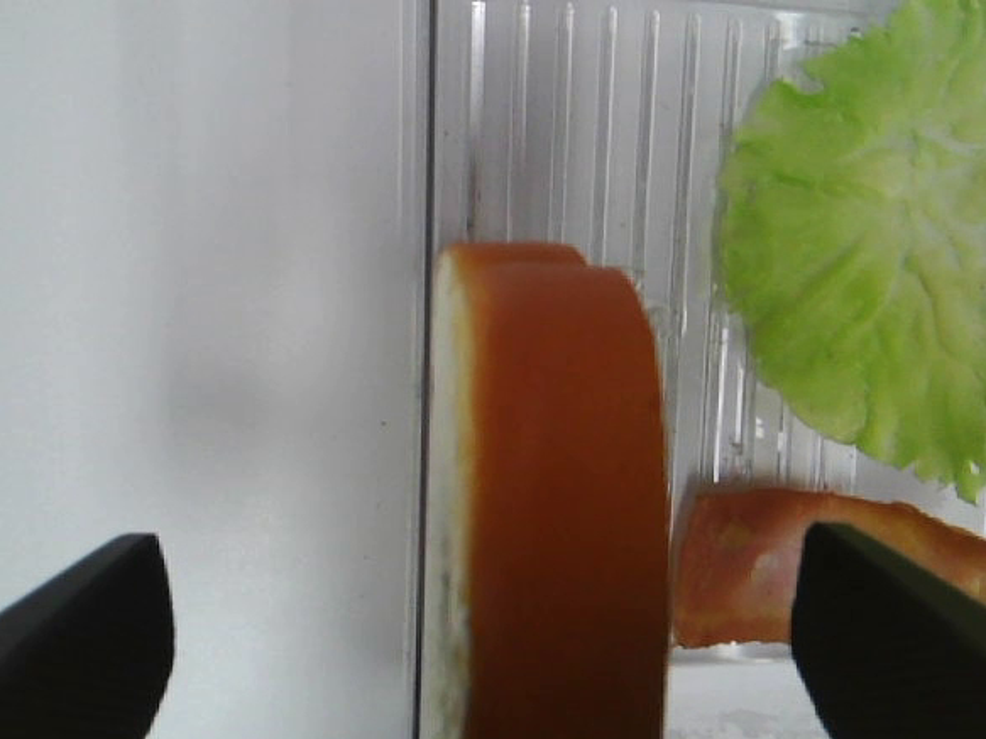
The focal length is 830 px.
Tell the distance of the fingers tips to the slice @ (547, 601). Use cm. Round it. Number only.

4

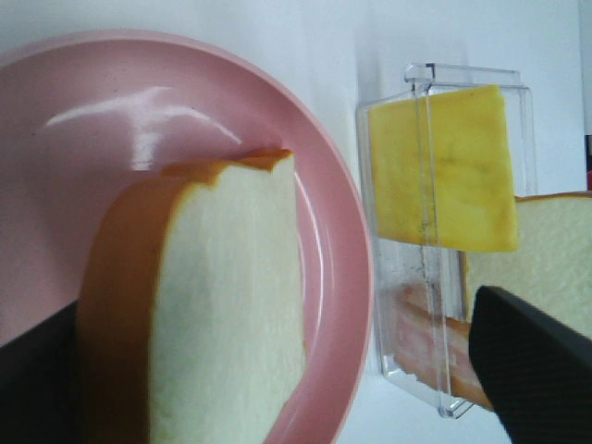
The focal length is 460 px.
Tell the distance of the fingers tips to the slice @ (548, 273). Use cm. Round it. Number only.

25

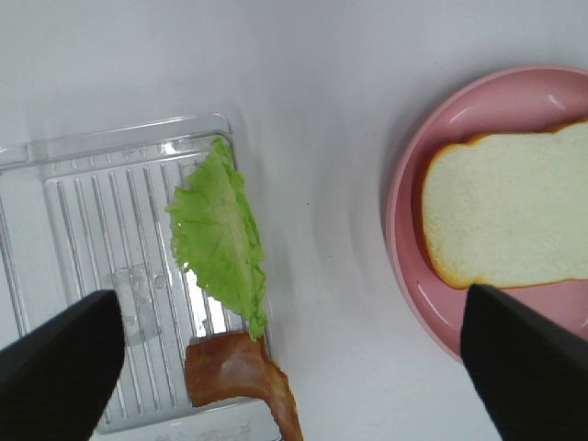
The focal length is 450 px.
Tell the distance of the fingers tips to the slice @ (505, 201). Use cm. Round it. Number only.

22

